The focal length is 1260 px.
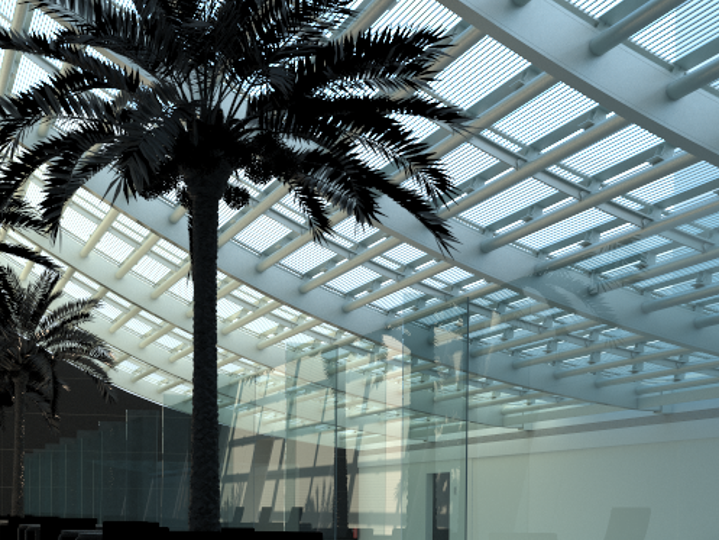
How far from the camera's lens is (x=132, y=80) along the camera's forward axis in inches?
479

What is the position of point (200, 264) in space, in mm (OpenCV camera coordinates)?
(-1540, -58, 12349)

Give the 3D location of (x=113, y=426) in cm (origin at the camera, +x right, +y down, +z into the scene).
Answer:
(-443, 277, 2246)

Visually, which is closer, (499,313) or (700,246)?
(700,246)

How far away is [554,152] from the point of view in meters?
15.9

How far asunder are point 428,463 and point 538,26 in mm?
5808

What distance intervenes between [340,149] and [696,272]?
17.1 ft

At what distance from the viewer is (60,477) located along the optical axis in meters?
27.4

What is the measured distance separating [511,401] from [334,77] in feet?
14.3

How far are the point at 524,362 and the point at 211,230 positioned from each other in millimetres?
4699

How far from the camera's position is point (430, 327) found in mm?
9367

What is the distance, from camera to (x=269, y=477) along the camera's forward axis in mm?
13913

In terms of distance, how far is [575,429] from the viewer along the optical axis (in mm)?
7907

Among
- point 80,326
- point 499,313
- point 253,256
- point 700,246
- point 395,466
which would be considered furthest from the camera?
point 80,326

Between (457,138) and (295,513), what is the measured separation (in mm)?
6379

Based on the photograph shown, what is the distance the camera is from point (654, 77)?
13.8 meters

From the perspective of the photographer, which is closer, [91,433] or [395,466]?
[395,466]

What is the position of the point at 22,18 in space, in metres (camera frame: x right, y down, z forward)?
(-5.11, -3.76, 19.64)

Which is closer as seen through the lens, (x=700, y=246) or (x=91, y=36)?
(x=700, y=246)

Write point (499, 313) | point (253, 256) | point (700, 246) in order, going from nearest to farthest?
point (700, 246)
point (499, 313)
point (253, 256)

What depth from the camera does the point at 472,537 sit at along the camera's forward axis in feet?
29.8

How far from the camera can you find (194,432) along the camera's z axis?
39.5 feet

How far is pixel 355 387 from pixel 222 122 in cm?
270
